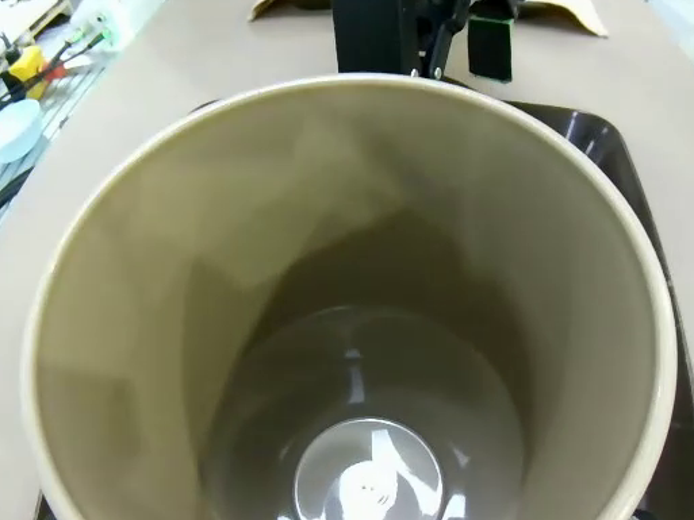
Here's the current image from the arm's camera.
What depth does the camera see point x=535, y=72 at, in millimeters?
About 353 mm
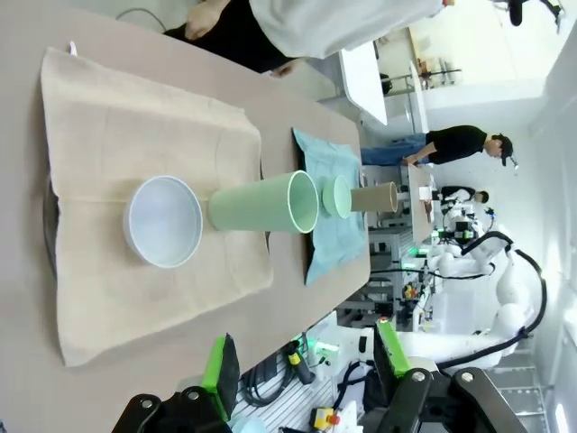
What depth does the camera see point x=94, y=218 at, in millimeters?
About 367 mm
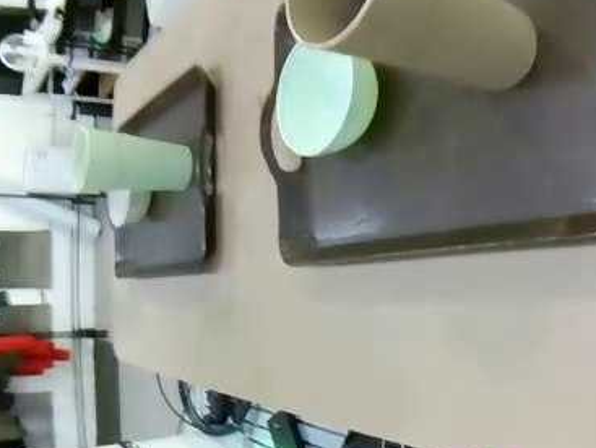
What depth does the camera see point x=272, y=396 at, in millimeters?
About 641 mm
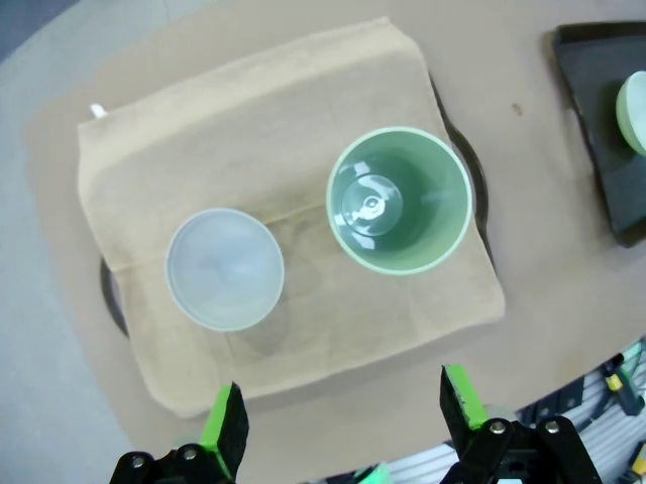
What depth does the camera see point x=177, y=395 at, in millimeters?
About 382 mm
